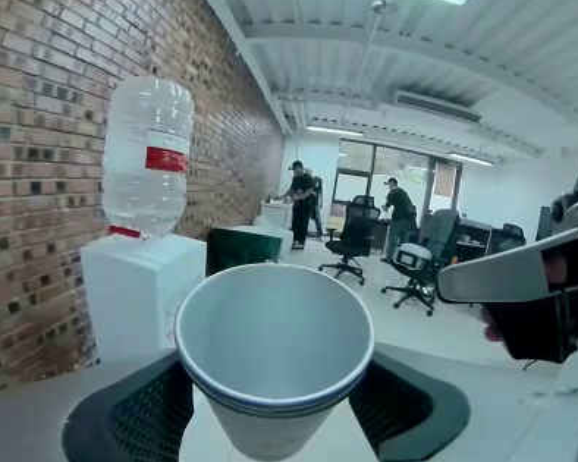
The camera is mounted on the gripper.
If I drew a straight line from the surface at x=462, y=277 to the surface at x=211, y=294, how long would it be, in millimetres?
160 mm

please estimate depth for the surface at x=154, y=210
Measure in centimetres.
51.1 cm

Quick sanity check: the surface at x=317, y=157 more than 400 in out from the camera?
no

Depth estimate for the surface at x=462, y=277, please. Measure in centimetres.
13.4 cm

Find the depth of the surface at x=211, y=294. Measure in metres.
0.102 m

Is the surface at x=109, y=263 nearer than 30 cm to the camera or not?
no

